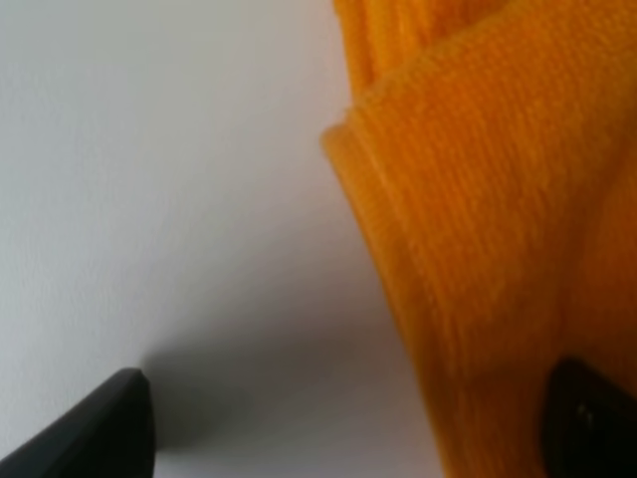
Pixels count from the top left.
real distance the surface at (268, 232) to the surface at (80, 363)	5 cm
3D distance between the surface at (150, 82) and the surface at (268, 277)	4 cm
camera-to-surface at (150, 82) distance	12 cm
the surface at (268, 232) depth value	12 cm
